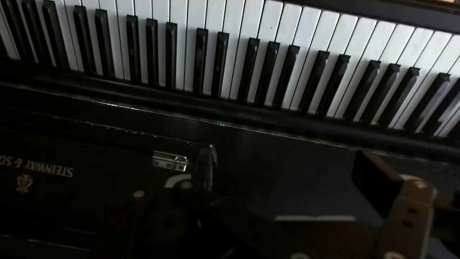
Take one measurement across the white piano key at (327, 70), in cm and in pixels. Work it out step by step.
True size ≈ 14.2 cm
Edges: (311, 113), (349, 15)
Size in the image = √((349 - 311)² + (113 - 15)²) = 105 px
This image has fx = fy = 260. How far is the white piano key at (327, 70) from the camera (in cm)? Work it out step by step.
Depth = focal length × true size / size in the image = 260 × 14.2 / 105 = 35.2 cm
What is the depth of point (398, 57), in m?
0.347
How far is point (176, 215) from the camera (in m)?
0.113
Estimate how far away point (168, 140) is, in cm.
31.9
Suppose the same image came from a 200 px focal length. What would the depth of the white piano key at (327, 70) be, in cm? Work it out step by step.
Depth = focal length × true size / size in the image = 200 × 14.2 / 105 = 27.0 cm
